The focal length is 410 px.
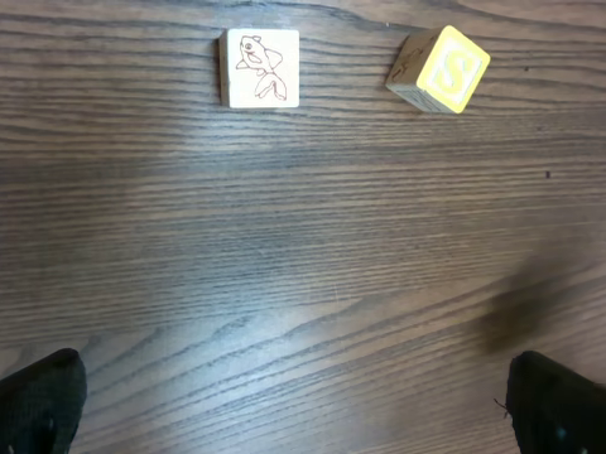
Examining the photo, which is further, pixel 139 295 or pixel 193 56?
pixel 139 295

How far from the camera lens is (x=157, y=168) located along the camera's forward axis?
0.631ft

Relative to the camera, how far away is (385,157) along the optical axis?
22.5cm

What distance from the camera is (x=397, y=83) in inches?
7.99

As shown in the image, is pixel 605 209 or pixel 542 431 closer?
pixel 542 431

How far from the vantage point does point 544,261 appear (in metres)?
0.284

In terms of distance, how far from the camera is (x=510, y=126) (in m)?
0.243

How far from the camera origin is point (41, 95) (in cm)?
17.0

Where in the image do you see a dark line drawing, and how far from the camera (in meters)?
[260, 67], 0.164 meters

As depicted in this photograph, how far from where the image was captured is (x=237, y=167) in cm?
20.3

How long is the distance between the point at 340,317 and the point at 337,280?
2.5 centimetres

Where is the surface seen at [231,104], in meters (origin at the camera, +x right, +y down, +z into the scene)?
(-0.029, -0.050, 0.165)

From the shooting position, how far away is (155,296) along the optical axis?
0.691 feet

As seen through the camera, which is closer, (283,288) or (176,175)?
(176,175)

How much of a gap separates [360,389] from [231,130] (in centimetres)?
18.5

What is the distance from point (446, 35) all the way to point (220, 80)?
0.103 metres

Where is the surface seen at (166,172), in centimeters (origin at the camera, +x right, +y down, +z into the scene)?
(-6.5, -2.6, 19.4)

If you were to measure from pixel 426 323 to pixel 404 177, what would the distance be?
0.332 feet
